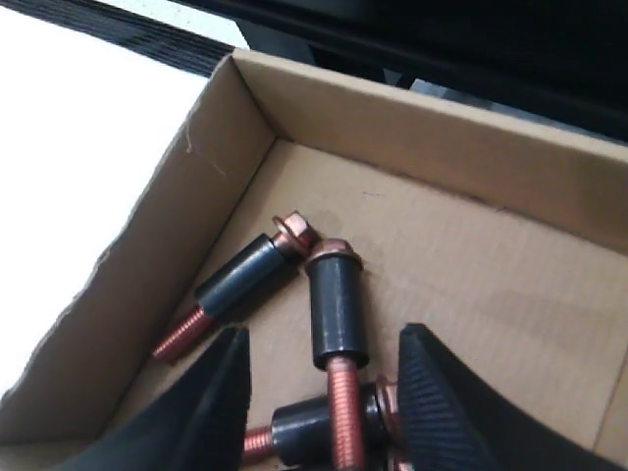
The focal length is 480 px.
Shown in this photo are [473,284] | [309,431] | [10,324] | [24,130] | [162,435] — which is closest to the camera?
[162,435]

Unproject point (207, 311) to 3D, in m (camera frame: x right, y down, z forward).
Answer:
(-0.042, 0.036, 0.181)

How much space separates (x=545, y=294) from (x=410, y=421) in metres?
0.08

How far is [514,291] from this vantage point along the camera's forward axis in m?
0.17

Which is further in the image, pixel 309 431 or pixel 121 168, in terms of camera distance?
pixel 121 168

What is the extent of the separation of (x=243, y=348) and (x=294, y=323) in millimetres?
77

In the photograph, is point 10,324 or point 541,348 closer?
point 541,348

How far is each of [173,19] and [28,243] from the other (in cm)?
15.3

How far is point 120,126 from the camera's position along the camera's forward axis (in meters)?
0.25

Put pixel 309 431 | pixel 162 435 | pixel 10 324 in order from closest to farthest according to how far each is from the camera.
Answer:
1. pixel 162 435
2. pixel 309 431
3. pixel 10 324

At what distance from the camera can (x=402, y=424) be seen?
112 millimetres

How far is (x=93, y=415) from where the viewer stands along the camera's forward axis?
0.18 metres

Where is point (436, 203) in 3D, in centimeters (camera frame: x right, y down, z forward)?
(4.4, -0.5, 18.5)

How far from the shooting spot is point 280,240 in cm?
18.3

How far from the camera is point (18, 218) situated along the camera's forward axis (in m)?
0.25

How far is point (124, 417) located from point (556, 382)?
6.07 inches

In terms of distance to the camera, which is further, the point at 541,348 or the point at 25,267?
the point at 25,267

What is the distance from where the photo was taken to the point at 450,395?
8.4 centimetres

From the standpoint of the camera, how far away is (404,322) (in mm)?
170

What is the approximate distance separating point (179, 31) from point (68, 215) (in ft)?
0.41

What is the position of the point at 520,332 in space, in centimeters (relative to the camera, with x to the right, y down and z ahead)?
(6.6, 3.8, 16.1)

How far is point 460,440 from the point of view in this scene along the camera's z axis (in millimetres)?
73
